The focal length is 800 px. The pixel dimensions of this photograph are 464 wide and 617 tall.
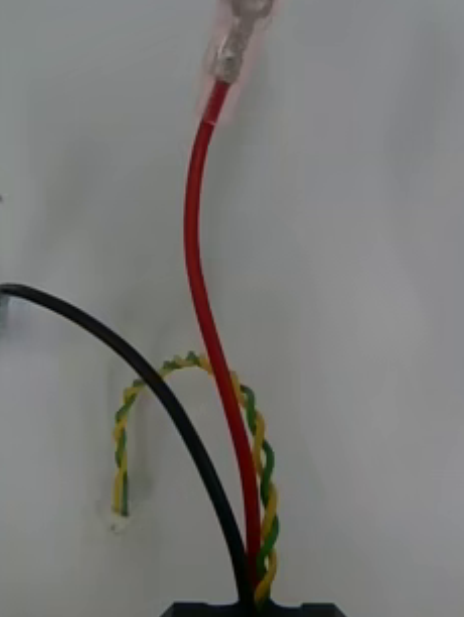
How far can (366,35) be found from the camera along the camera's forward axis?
122 millimetres

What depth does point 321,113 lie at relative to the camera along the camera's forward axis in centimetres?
12.8

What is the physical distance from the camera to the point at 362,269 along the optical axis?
0.137 metres

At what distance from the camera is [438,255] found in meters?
0.134

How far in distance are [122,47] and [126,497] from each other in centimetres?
8.6

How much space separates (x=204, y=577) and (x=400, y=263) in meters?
0.077

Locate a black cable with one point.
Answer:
(130, 355)

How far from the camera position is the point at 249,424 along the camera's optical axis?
0.150 metres

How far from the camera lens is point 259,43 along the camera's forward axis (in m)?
0.124

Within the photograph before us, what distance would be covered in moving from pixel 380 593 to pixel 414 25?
0.108m

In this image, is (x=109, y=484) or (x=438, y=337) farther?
(x=109, y=484)

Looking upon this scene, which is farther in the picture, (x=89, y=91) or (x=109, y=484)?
(x=109, y=484)

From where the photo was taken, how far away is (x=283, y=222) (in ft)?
0.445

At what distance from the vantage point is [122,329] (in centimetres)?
14.7

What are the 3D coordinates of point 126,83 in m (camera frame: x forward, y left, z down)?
(0.131, 0.018, -0.038)

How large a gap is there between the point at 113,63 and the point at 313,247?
1.79 inches

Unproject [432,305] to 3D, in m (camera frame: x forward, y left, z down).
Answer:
(0.137, -0.035, -0.001)
